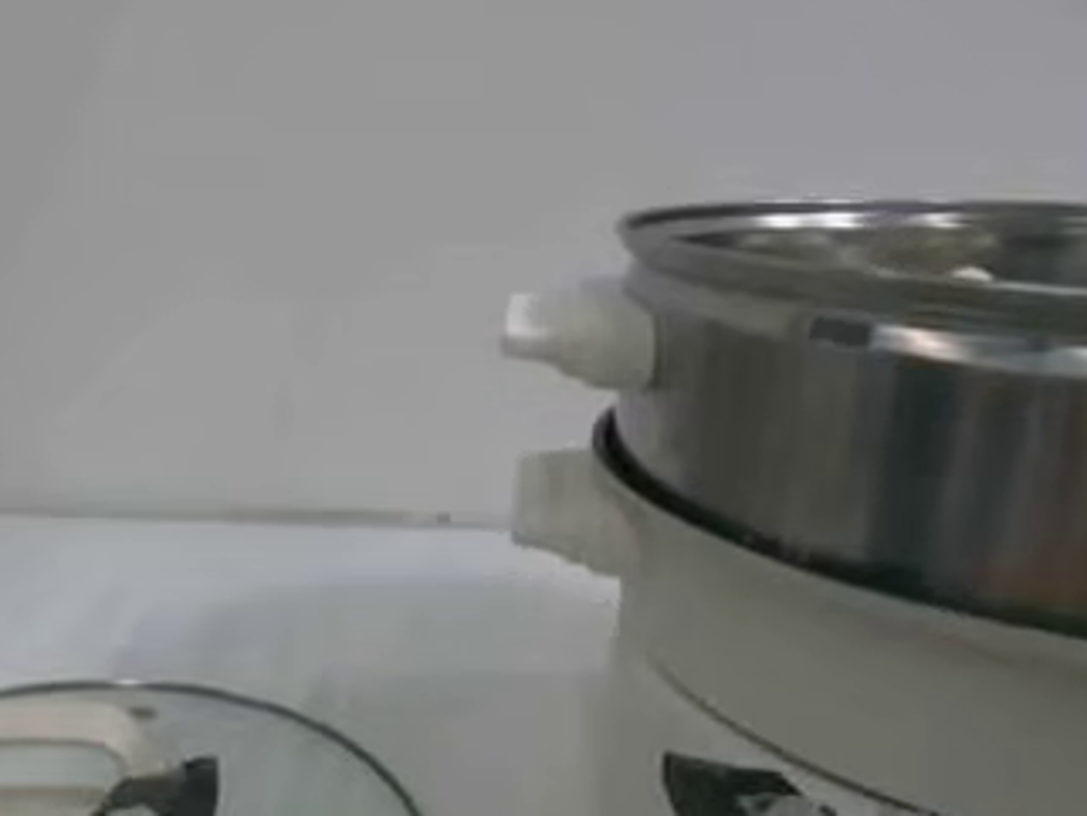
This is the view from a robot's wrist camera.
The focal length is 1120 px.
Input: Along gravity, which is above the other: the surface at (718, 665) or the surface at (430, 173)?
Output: The surface at (430, 173) is higher.
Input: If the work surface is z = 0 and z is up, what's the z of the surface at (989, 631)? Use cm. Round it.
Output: It's 15 cm up.
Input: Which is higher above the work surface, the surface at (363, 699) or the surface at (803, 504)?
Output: It's the surface at (803, 504).
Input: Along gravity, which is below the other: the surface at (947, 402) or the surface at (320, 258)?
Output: The surface at (320, 258) is lower.
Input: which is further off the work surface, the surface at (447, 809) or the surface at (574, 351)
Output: It's the surface at (574, 351).
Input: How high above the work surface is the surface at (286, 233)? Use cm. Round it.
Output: It's 18 cm up.
